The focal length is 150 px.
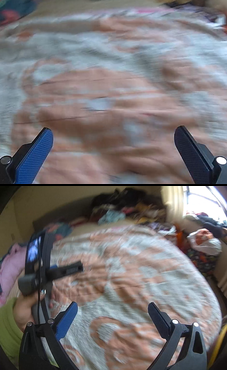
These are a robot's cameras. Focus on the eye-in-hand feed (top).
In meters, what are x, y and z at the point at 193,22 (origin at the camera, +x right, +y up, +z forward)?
(0.282, 0.241, 0.427)

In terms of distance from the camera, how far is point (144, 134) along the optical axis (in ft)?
0.55

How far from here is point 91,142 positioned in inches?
6.39

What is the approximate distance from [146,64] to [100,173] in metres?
0.21

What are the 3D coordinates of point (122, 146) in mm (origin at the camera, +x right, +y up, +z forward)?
(10, -62, 158)

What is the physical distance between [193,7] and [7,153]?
1.53m

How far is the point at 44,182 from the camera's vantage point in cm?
12.6

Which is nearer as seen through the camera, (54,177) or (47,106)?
(54,177)

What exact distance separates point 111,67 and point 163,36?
7.74 inches

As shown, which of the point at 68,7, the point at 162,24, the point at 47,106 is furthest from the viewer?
the point at 68,7

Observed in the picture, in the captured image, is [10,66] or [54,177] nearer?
[54,177]

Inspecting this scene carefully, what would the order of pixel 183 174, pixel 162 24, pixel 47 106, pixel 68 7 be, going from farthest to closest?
pixel 68 7 → pixel 162 24 → pixel 47 106 → pixel 183 174

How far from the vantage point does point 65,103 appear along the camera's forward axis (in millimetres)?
200

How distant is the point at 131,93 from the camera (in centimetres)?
22.2

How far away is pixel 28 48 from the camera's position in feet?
0.96

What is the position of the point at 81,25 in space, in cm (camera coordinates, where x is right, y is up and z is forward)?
(-8.4, 17.4, 35.8)

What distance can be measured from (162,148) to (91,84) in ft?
0.46

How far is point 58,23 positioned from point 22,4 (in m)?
0.60

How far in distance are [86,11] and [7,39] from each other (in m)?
0.43

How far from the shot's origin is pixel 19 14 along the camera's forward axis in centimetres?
61.7

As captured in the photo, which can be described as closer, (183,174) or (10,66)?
(183,174)

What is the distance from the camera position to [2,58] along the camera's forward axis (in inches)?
10.99

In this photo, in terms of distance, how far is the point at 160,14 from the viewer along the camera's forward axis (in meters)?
0.49
